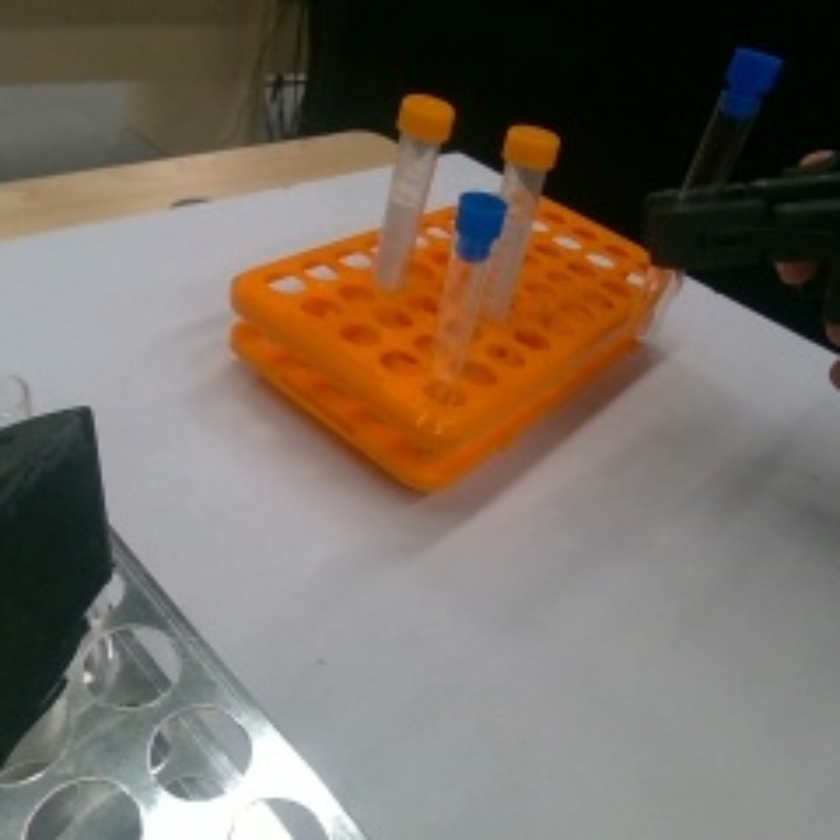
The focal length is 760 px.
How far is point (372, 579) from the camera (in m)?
0.28
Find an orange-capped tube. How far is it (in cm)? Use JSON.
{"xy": [428, 113], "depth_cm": 29.5}
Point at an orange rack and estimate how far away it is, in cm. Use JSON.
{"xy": [334, 337], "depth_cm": 30.4}
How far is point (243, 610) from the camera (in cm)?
25.6
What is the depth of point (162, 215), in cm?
45.2
